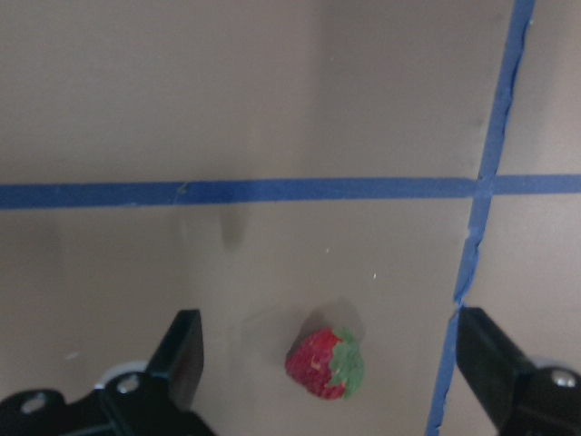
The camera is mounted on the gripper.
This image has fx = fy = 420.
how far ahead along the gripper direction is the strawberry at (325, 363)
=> roughly 2.1 cm
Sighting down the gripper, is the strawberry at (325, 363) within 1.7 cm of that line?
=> nope
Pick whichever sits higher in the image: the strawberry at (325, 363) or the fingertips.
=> the fingertips
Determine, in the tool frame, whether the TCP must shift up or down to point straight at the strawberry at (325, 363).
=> down
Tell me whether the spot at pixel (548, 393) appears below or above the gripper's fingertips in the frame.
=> below
